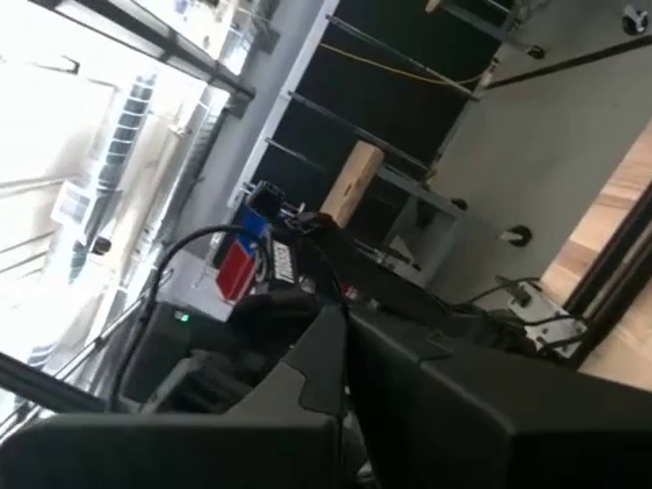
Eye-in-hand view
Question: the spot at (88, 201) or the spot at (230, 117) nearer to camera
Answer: The spot at (88, 201)

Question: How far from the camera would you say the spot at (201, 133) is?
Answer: 4.68 m

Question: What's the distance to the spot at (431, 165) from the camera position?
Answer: 4.59 m

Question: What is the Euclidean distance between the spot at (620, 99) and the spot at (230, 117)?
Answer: 3.61 m

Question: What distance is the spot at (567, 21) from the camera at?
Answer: 3.33 m

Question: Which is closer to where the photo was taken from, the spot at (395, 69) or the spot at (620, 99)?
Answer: The spot at (620, 99)

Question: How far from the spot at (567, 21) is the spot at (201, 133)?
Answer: 3.43 m

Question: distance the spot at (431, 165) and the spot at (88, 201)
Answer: 3.28 m

